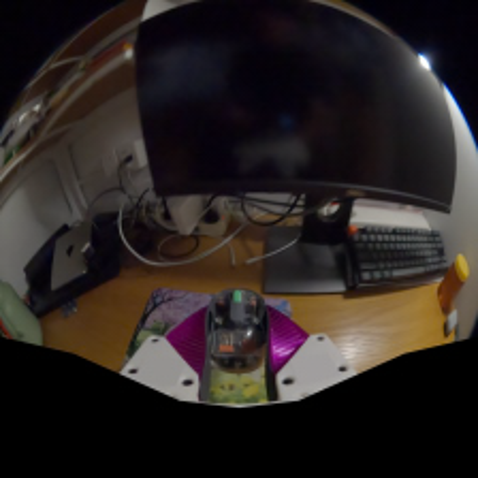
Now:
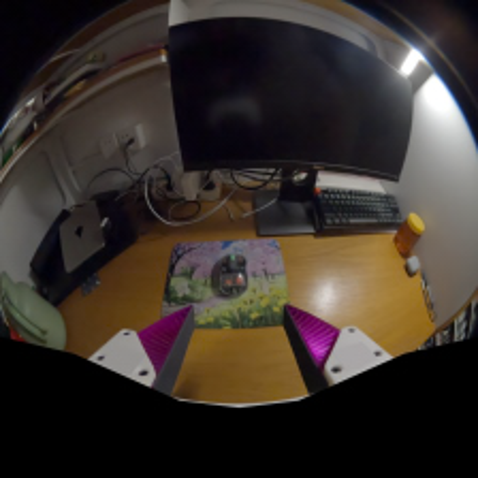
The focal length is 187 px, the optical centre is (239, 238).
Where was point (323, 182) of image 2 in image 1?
[360, 217]
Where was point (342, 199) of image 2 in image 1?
[384, 241]
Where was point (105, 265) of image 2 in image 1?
[85, 294]
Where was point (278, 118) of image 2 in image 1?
[285, 108]
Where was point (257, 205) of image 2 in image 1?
[270, 248]
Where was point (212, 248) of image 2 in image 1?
[197, 302]
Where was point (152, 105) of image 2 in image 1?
hidden
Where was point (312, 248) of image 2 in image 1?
[338, 315]
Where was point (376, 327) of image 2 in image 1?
hidden
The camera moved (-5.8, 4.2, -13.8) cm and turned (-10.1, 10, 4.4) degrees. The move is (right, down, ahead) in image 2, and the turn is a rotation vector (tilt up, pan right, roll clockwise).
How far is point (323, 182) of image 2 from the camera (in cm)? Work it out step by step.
In image 1: (360, 217)
Lens distortion: too large to triangulate
Estimated depth ≈ 53.7 cm
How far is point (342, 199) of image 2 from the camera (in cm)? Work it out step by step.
In image 1: (384, 241)
Lens distortion: too large to triangulate
Estimated depth ≈ 46.7 cm
